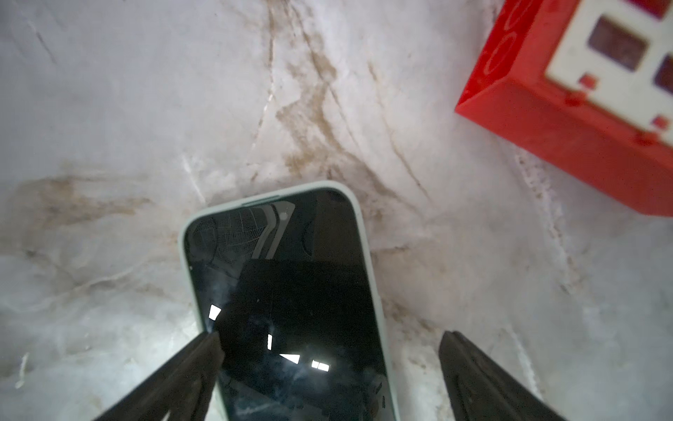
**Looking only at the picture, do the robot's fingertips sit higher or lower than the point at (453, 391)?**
higher

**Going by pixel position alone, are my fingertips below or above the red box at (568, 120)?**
below

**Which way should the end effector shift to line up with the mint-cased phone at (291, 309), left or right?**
left

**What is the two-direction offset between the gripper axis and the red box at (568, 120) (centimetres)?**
7.4 centimetres right and 7.8 centimetres up

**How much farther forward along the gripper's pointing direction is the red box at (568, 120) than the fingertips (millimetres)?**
16 millimetres

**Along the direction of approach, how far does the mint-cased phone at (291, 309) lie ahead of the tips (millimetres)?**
7 millimetres

